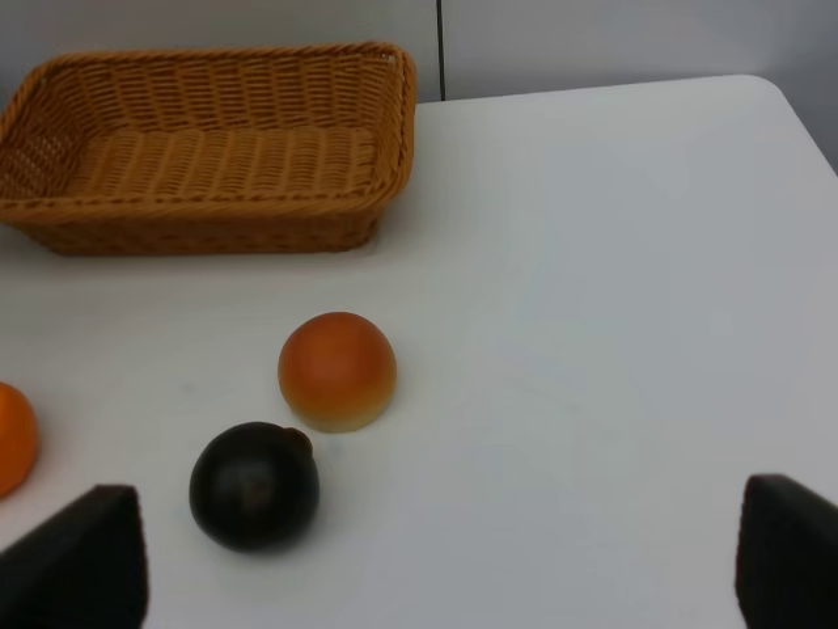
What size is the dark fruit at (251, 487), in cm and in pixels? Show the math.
True size ≈ 6.1 cm
Edge pixels: (190, 487), (318, 487)
Size in the image = 318 − 190 = 128 px
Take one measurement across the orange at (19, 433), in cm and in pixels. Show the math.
True size ≈ 4.9 cm
Edge pixels: (19, 392), (19, 485)
Size in the image = 485 − 392 = 93 px
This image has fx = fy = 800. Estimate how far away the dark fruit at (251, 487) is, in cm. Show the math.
Depth = focal length × true size ÷ size in the image = 800 × 6.1 ÷ 128 = 38.1 cm
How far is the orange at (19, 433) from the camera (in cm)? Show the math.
Depth = focal length × true size ÷ size in the image = 800 × 4.9 ÷ 93 = 42.2 cm
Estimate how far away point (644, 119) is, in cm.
64.0
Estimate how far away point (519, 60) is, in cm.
68.9
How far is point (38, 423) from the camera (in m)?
0.46
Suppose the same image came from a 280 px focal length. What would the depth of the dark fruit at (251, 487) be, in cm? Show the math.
Depth = focal length × true size ÷ size in the image = 280 × 6.1 ÷ 128 = 13.3 cm
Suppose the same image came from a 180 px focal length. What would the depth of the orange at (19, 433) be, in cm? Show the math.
Depth = focal length × true size ÷ size in the image = 180 × 4.9 ÷ 93 = 9.5 cm
